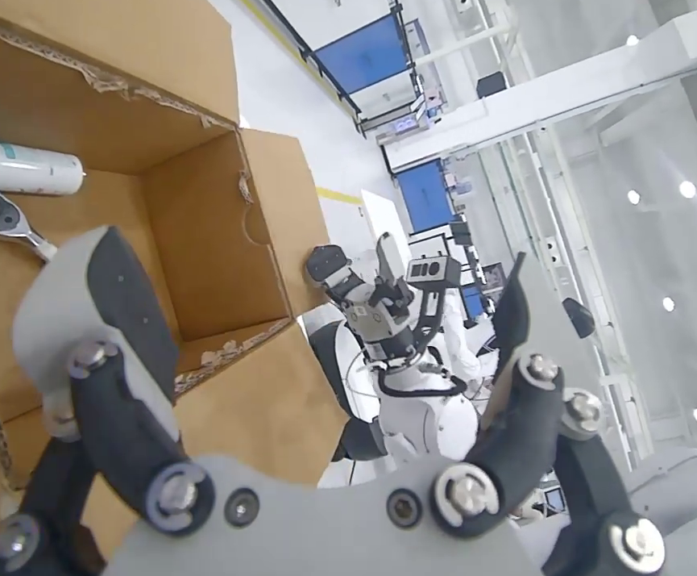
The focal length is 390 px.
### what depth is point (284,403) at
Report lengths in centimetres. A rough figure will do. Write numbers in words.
thirty-five centimetres

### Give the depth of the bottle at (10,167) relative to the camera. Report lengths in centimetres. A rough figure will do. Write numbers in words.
twenty-seven centimetres

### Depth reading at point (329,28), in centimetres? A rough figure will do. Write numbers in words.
three hundred forty-four centimetres

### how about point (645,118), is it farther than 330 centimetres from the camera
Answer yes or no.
yes

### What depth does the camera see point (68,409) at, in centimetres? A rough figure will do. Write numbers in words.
eight centimetres

